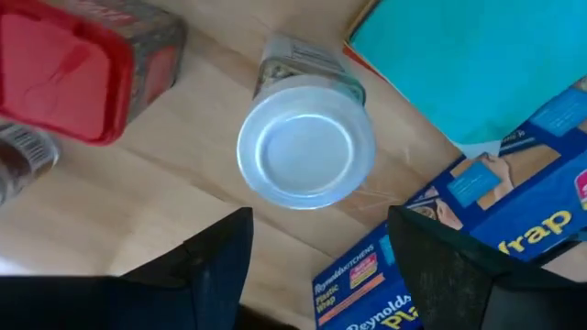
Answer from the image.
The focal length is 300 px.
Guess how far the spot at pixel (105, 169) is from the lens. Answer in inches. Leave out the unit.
8.5

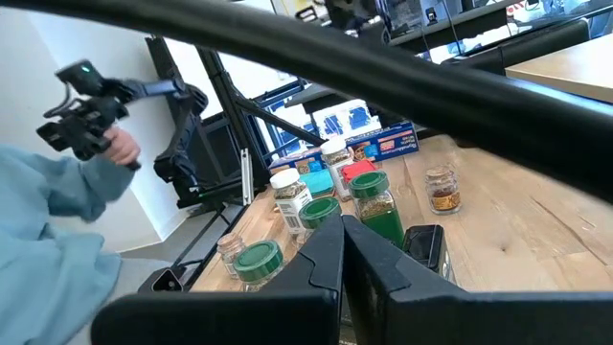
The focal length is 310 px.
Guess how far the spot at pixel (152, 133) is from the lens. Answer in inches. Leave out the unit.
100.9

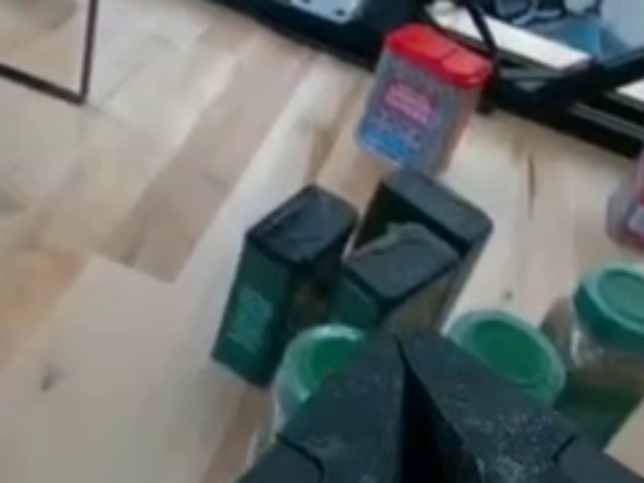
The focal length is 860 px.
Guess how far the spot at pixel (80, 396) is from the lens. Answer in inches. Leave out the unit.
15.1

